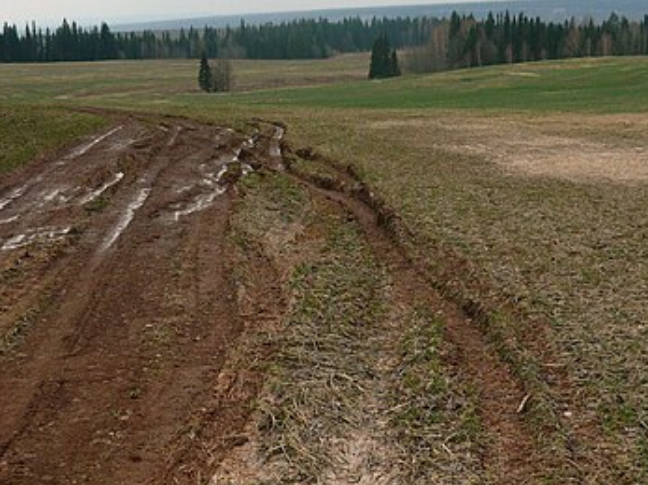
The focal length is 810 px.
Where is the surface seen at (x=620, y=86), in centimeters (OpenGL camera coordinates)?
(2294, 1206, -6031)

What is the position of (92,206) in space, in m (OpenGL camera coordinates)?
(-4.56, 0.77, -16.38)

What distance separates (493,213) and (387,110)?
3034 centimetres

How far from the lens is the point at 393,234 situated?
14636 mm

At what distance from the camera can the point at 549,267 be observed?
12.1 m

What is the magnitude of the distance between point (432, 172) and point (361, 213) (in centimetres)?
537

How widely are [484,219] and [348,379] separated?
26.0ft

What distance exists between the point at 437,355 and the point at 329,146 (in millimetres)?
17962

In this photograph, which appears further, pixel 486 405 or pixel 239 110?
pixel 239 110

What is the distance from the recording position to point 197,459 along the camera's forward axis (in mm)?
6658

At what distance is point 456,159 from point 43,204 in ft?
40.9

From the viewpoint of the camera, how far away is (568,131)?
33179 millimetres

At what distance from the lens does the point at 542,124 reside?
36.5 meters

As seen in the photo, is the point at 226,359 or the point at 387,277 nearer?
the point at 226,359

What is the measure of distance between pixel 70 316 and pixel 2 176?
11.2 meters

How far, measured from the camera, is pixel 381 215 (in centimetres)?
1615

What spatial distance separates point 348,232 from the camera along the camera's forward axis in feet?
48.8

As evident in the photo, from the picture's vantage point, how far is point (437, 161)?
23.7m

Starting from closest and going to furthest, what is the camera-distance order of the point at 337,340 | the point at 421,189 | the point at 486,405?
1. the point at 486,405
2. the point at 337,340
3. the point at 421,189

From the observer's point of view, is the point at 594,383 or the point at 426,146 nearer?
the point at 594,383

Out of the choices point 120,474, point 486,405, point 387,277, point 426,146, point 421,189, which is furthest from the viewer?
point 426,146

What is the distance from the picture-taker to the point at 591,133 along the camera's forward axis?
32.5m

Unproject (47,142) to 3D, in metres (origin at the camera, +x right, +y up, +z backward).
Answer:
(-8.88, 3.30, -26.56)
